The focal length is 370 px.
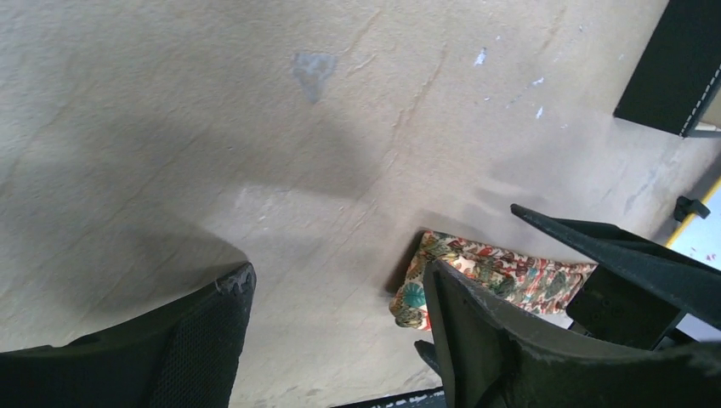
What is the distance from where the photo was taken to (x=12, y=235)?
0.327 feet

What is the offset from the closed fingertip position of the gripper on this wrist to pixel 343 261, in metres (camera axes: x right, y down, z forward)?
(-0.004, 0.002, 0.032)

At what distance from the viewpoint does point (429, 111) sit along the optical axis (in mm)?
165

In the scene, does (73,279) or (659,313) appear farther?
(659,313)

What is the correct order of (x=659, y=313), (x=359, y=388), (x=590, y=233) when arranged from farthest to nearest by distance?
1. (x=359, y=388)
2. (x=590, y=233)
3. (x=659, y=313)

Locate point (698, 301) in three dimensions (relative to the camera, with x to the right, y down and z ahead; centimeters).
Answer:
(14.1, 4.0, 15.3)

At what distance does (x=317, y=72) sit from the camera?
4.99 inches

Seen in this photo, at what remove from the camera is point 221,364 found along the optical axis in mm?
111

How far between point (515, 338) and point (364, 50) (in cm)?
10.7

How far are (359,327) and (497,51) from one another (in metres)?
0.166

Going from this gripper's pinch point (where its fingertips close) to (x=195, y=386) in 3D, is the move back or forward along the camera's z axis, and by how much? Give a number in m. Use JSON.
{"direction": "back", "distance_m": 0.054}

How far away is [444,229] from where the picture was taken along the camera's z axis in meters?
0.218

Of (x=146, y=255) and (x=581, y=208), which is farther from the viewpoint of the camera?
(x=581, y=208)

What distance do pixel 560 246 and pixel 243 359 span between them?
0.969 feet

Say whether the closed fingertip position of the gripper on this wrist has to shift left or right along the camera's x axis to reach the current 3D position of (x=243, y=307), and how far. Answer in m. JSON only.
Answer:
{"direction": "left", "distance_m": 0.036}

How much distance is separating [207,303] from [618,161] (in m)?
0.356

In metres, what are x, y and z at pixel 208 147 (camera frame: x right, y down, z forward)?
(-0.051, -0.020, 0.118)

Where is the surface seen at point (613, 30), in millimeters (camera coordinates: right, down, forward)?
(149, -107, 217)

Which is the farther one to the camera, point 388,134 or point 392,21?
point 388,134

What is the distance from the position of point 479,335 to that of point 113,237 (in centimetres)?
11.4

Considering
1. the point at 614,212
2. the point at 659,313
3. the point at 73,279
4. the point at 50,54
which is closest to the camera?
the point at 50,54

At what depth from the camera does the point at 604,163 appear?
0.308 metres

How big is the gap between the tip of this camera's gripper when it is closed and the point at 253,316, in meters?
0.052

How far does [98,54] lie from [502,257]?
244mm

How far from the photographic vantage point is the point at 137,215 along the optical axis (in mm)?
116

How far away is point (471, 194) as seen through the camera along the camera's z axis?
21.5 cm

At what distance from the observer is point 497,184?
22.7cm
